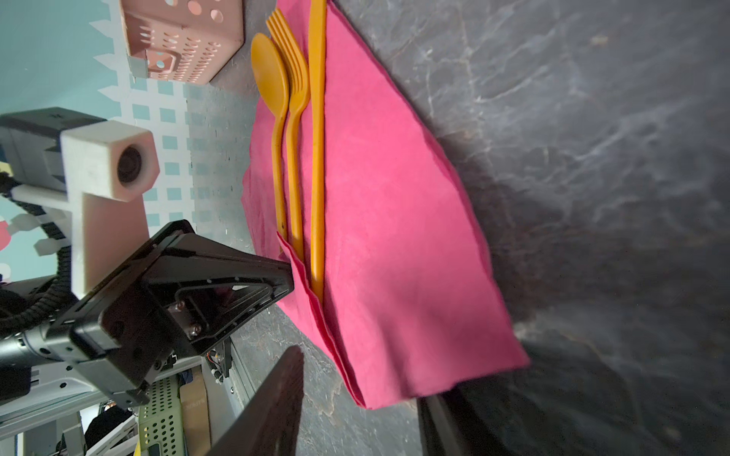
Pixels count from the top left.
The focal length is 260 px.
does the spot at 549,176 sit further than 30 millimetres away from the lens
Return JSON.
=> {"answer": true}
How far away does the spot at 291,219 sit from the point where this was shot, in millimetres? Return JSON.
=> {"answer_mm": 165}
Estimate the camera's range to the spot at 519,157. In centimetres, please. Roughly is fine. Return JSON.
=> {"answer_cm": 7}
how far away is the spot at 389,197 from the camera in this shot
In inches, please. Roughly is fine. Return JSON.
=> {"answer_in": 4}
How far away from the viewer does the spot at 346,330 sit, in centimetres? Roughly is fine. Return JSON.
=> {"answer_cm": 13}
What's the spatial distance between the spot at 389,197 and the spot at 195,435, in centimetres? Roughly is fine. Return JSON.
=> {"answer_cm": 91}
